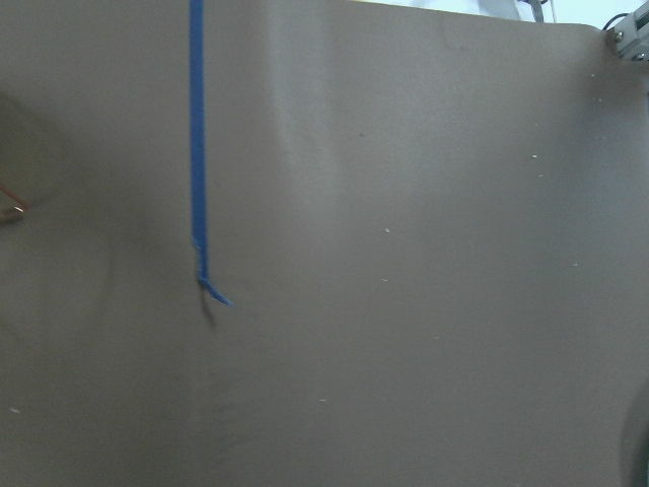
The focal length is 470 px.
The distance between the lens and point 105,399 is 0.285 meters.
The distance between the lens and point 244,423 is 0.299 meters.
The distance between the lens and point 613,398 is 0.357 meters.
